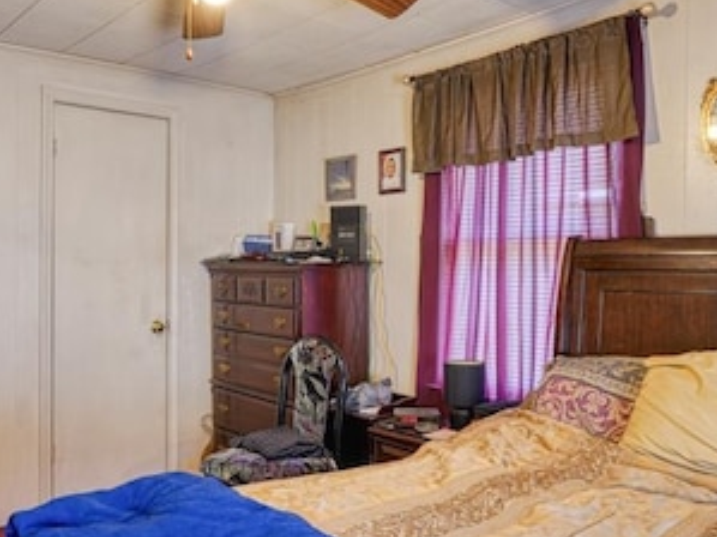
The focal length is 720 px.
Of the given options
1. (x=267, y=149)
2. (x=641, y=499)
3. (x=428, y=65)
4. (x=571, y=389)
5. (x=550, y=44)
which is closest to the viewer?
(x=641, y=499)

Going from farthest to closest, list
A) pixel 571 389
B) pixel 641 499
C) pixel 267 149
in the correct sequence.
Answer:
1. pixel 267 149
2. pixel 571 389
3. pixel 641 499

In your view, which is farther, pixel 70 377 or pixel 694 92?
pixel 70 377

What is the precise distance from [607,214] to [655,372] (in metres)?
0.79

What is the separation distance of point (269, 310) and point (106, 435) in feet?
3.71

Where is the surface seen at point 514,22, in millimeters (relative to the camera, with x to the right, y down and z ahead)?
(647, -1037, 3086)

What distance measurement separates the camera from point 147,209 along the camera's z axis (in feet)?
12.9

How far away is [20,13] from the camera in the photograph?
2912 millimetres

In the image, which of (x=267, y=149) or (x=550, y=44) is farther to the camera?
(x=267, y=149)

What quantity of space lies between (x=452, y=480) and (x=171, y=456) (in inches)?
100

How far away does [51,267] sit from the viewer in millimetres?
3559

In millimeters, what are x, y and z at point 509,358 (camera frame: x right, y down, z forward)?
(630, 381, 3098)

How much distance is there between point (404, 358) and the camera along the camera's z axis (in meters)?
3.63

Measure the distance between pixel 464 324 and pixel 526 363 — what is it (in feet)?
1.19

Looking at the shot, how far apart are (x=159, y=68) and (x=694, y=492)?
3201 millimetres

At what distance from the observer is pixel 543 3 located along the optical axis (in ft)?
9.48

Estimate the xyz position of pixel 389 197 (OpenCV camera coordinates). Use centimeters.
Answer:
(15, -36, 369)

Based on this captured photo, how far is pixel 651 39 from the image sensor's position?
2670mm

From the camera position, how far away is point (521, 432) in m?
2.24

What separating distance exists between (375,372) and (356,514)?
2.19 meters

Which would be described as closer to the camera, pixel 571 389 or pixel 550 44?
pixel 571 389

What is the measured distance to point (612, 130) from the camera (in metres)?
2.70

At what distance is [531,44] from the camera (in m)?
2.97
